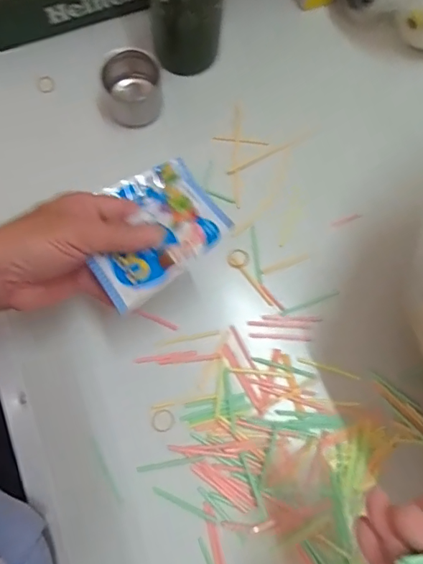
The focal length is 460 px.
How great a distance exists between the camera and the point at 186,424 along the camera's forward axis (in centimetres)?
42.8

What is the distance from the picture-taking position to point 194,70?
0.502 meters

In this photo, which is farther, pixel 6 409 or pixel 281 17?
pixel 281 17

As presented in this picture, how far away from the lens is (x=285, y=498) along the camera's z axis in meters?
0.412

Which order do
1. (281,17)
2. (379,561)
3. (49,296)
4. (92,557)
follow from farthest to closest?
(281,17), (92,557), (49,296), (379,561)

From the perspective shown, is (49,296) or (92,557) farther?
(92,557)

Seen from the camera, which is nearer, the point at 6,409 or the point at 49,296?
the point at 49,296

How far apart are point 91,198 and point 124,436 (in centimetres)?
22.2

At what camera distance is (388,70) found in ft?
1.741

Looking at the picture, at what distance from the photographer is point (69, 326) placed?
0.429 meters

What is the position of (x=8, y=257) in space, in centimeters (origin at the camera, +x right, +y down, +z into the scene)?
(-14.1, -1.7, 31.3)

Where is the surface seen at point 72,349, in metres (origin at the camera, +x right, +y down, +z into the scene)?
(-0.133, 0.064, 0.432)

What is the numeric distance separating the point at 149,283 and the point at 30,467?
22.5 centimetres

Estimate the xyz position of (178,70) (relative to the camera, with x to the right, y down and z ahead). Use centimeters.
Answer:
(-3.7, -22.9, 49.4)

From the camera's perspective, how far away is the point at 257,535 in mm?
406

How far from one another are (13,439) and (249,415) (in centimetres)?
22.1

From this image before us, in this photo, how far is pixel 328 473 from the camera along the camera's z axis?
16.60 inches

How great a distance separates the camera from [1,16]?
1.525ft

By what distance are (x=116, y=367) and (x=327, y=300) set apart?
0.218 metres

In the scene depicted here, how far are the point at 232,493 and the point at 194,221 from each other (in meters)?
0.245

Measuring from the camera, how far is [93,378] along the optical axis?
17.10 inches

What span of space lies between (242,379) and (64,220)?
222mm

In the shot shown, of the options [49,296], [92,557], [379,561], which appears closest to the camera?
[379,561]
